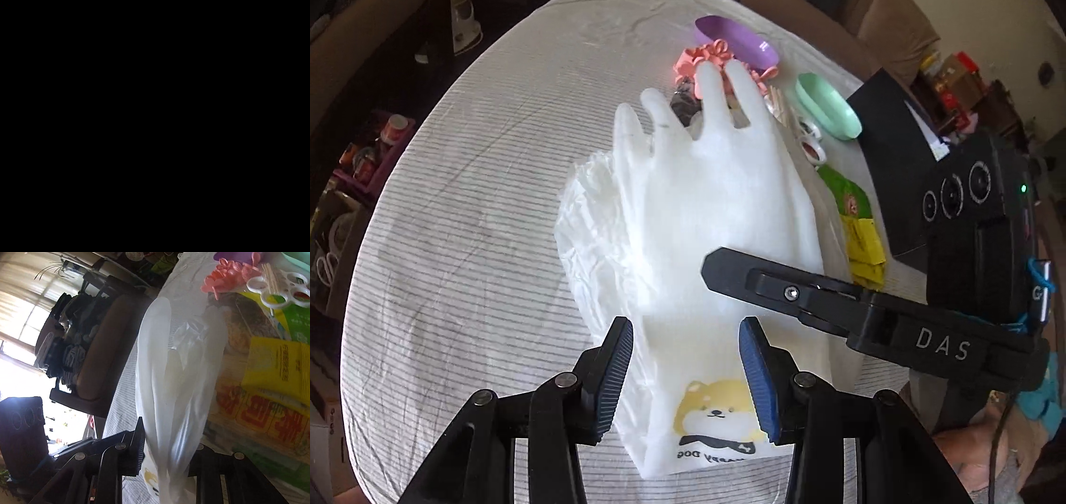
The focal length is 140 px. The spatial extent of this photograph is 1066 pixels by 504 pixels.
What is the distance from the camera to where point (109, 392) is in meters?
0.766

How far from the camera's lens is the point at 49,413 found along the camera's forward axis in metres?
2.216

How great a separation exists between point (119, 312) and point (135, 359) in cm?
57.9

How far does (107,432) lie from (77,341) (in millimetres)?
776

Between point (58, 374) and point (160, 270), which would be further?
point (160, 270)

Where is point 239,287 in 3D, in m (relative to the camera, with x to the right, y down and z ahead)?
(0.137, -0.151, 0.156)

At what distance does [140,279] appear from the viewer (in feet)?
3.328

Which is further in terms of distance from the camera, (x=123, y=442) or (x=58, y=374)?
(x=58, y=374)

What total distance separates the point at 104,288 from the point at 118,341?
41.4 centimetres

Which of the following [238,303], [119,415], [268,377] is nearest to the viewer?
[268,377]

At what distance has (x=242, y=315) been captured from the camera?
141mm

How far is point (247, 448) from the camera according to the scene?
0.301 ft

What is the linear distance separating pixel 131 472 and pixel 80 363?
2.674ft

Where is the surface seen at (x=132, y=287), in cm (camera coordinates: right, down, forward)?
(-15.4, -60.3, 76.0)

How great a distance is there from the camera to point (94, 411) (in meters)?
0.739

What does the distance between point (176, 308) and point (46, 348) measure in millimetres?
816

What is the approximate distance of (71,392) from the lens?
698mm

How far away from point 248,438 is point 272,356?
0.077m

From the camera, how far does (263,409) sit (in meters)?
0.089

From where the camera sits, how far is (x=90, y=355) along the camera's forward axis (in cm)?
72.0

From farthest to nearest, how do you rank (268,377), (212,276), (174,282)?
(174,282), (212,276), (268,377)

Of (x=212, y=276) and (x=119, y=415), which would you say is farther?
(x=119, y=415)

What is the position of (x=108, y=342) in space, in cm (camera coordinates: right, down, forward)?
(-26.2, -20.7, 72.9)
